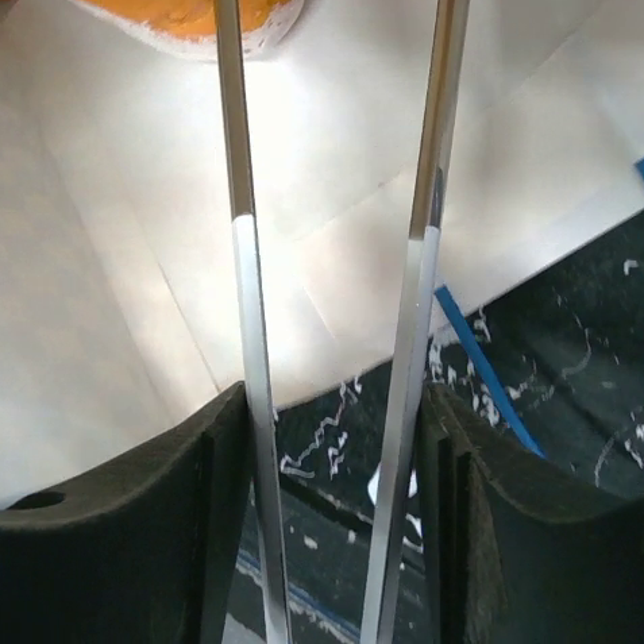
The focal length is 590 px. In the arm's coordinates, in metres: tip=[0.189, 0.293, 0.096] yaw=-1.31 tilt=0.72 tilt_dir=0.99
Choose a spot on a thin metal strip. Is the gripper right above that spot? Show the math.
Thin metal strip: pixel (397, 442)
Spot straight below the gripper: (453, 305)
Error right in the image ≈ 0.022 m, after correcting for the viewing angle (in raw pixels, the point is left of the landing spot)
Error up in the image ≈ -0.003 m
Image right, in the arm's axes = (cos(yaw), sin(yaw)) = (cos(-1.31), sin(-1.31)) = (0.258, -0.966)
Image up, in the arm's axes = (-sin(yaw), cos(yaw)) = (0.966, 0.258)
Move = error right * image right + error up * image up = 0.022 * (0.258, -0.966) + (-0.003) * (0.966, 0.258) = (0.003, -0.022) m
Target = tip + move = (0.189, 0.293) + (0.003, -0.022) = (0.192, 0.271) m
Length of the move = sqrt(0.003^2 + (-0.022)^2) = 0.022 m
Lined up (within 0.02 m)? 0.022 >= 0.02, so no
